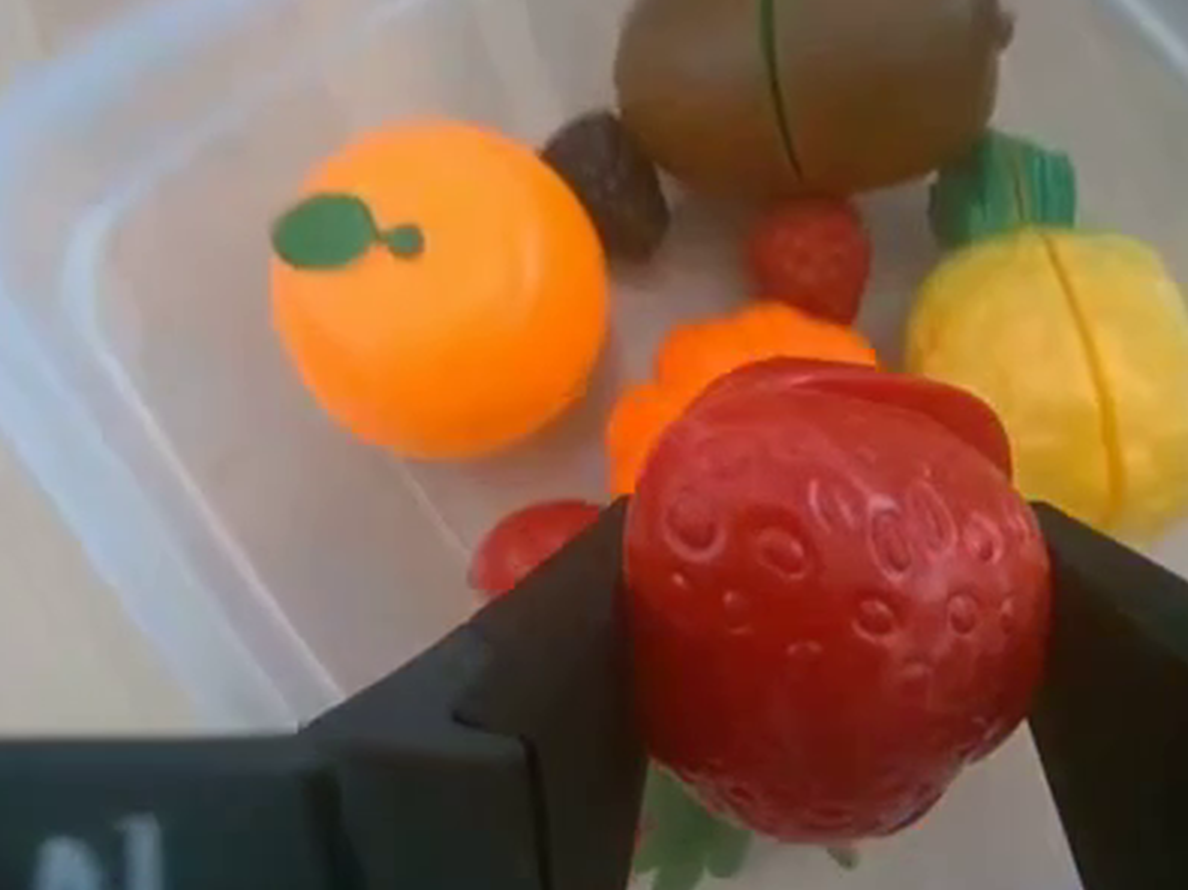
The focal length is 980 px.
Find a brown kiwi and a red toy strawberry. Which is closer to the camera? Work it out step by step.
Brown kiwi: pixel (813, 37), depth ~ 15.0 cm
Red toy strawberry: pixel (834, 548), depth ~ 8.1 cm
Comparison: 8.1 < 15.0
Closer to the camera: red toy strawberry
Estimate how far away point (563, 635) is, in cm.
7.2
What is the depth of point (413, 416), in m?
0.148
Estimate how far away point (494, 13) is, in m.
0.206
